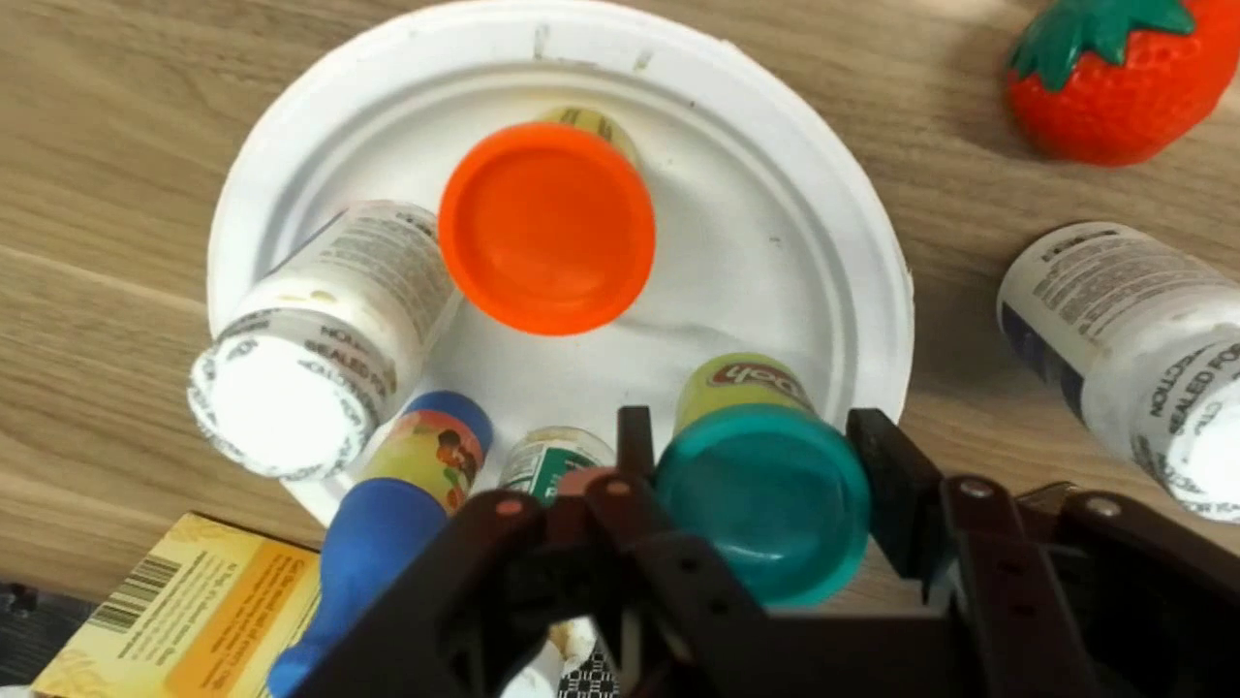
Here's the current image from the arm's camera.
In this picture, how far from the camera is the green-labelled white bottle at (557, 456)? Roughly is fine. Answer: 238 mm.
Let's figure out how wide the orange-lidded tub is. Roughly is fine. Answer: 50 mm.
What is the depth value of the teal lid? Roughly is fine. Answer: 160 mm.
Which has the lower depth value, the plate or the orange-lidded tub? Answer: The orange-lidded tub.
